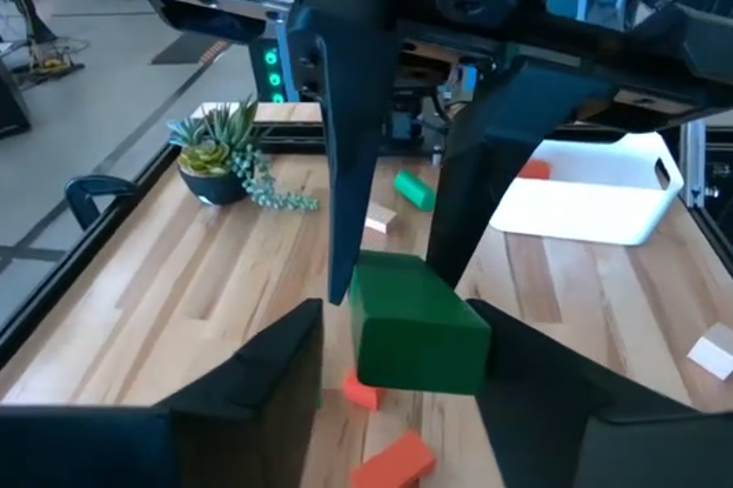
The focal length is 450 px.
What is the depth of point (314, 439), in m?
0.366
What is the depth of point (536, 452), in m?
0.075
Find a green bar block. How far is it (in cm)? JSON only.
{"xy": [409, 185], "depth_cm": 59.3}
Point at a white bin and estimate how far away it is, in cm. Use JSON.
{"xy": [600, 203], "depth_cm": 47.9}
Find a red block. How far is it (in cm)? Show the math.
Position in the image: (354, 396)
Edges: (344, 379), (380, 405)
Size in pixels = sqrt((380 - 344)^2 + (405 - 379)^2) = 44 px
Real size ≈ 3.7 cm
Distance from the camera = focal length * real size / size in pixels = 450 * 3.7 / 44 = 37.8 cm
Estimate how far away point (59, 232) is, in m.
2.113
